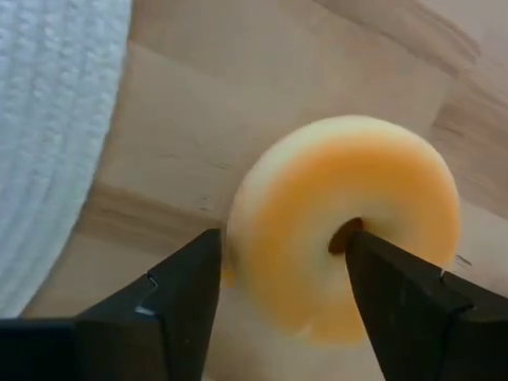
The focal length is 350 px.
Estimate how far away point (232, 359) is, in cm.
13.5
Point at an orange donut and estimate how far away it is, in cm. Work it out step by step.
Position in the image: (345, 229)
Edges: (251, 299), (429, 145)
Apparent span = sqrt((429 - 251)^2 + (299 - 145)^2) = 235 px
Real span: about 7.8 cm
Depth = focal length * real span / apparent span = 350 * 7.8 / 235 = 11.6 cm
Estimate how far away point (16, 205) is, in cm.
10.1
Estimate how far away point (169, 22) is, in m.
0.10
